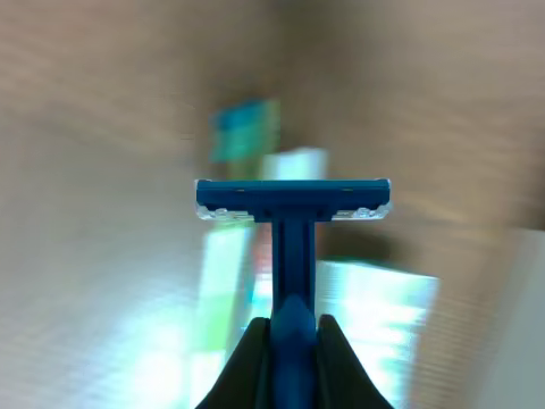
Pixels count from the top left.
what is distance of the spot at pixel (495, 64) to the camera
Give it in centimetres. Estimated at 22.3cm.
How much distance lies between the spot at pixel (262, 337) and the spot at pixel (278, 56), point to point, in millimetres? Around 169mm.
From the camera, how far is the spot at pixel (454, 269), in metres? That's 0.228m.
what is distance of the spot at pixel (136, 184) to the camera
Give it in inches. 7.9in, roughly.
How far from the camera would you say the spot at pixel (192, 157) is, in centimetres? Its depth is about 20.4cm.
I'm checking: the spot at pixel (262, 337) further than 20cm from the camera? nope
